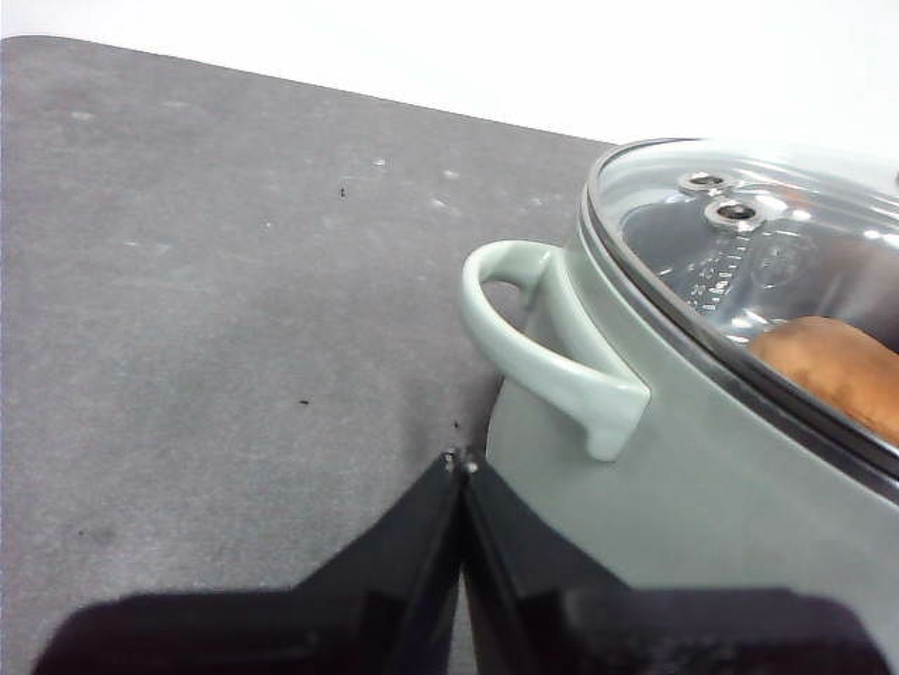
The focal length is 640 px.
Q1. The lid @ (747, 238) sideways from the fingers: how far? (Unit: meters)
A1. 0.12 meters to the right

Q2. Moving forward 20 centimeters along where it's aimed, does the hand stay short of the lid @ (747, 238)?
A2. No

